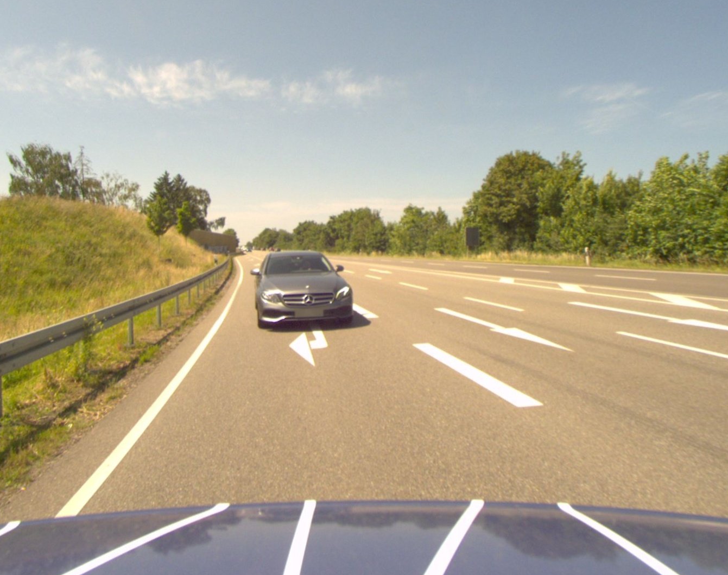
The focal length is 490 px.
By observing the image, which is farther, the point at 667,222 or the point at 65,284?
the point at 667,222

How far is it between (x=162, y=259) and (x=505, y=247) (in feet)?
92.6

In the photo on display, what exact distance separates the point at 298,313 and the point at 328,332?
69 centimetres

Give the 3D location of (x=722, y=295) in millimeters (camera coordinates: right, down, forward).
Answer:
(9535, 142, 14591)

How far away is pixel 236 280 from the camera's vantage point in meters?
24.6

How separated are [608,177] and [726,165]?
30.1 ft

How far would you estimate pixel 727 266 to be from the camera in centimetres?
2426

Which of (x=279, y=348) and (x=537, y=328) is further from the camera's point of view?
(x=537, y=328)

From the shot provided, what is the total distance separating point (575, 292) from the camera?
15941mm

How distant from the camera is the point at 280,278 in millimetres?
11464

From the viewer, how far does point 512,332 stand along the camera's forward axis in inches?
372

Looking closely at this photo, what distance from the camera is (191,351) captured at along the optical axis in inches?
325

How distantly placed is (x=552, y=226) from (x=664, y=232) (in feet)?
36.8

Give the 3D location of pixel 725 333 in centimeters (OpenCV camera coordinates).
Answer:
(608, 75, 929)

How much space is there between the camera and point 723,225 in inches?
950

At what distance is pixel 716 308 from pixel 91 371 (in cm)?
1289

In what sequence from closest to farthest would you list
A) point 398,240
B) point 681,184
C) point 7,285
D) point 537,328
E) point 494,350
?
point 494,350 → point 537,328 → point 7,285 → point 681,184 → point 398,240

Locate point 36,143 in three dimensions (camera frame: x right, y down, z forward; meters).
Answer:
(-50.43, -21.97, 69.13)

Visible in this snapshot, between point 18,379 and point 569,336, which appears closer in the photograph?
point 18,379

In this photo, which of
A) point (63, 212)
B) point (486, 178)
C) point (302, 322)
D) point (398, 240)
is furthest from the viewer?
point (398, 240)

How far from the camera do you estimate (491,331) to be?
377 inches

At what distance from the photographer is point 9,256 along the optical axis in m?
24.9

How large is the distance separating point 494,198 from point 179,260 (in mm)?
27376
